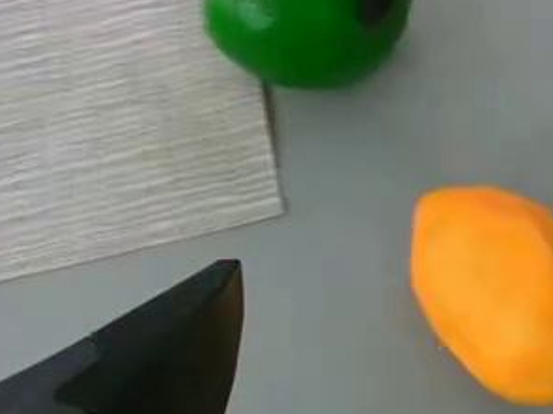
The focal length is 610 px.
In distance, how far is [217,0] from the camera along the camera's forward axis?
0.708ft

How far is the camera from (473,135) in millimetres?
248

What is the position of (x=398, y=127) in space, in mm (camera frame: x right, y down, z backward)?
(53, -34, -254)

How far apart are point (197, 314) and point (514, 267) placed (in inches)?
4.82

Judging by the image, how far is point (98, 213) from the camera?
25.9 cm

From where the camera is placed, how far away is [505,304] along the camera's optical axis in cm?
17.1

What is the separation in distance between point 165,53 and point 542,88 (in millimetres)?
171

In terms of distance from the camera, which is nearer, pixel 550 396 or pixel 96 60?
pixel 550 396

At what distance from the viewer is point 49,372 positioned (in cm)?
7.0

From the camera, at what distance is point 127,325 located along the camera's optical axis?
82 mm

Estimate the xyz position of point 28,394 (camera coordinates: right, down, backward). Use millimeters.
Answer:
(-24, 19, -65)

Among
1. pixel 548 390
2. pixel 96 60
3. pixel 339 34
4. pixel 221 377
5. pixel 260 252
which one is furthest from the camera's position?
pixel 96 60

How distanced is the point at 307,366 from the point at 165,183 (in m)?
0.096

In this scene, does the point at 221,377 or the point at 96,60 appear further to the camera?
the point at 96,60

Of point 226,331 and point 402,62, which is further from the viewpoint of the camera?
point 402,62

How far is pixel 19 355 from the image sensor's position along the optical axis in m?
0.243

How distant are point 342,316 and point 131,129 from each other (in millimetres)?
122

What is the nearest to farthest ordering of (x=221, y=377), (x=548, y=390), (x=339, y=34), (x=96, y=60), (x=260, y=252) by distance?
(x=221, y=377) → (x=548, y=390) → (x=339, y=34) → (x=260, y=252) → (x=96, y=60)

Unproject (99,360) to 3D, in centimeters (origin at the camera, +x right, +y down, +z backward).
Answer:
(-1.9, 1.7, -7.2)

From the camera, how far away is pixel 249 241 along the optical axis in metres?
0.246

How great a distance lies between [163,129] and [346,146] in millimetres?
80

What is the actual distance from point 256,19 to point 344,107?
0.068m

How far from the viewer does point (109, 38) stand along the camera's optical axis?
291mm
